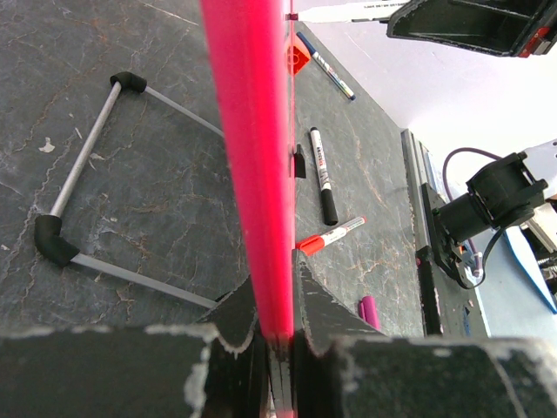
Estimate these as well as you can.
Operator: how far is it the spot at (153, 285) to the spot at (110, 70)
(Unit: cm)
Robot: 16.2 cm
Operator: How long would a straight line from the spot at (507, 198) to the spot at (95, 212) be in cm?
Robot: 49.7 cm
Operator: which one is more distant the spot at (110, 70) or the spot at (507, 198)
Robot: The spot at (507, 198)
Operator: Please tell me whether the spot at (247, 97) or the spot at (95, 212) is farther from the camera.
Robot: The spot at (95, 212)
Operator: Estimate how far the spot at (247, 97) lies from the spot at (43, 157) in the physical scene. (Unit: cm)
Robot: 19.7 cm
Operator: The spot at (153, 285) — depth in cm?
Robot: 20.5 cm
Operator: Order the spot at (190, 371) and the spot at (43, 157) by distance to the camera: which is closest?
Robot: The spot at (190, 371)
